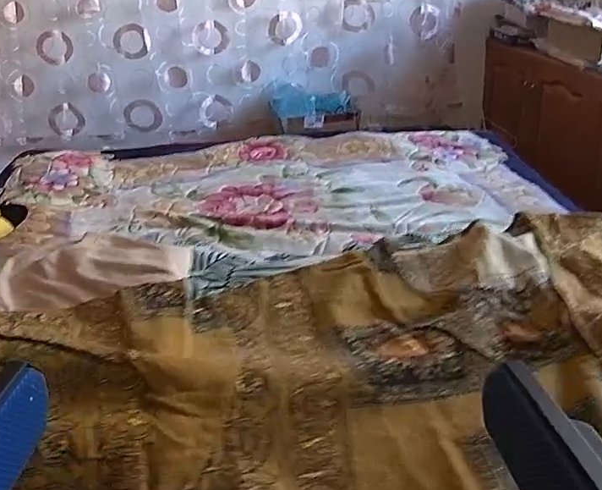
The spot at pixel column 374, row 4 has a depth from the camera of 193 centimetres.
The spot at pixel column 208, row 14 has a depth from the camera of 183 centimetres.
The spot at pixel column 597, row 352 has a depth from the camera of 30 centimetres.
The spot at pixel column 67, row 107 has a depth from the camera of 187 centimetres.
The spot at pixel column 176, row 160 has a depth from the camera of 135 centimetres.
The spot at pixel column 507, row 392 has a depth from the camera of 10 centimetres.
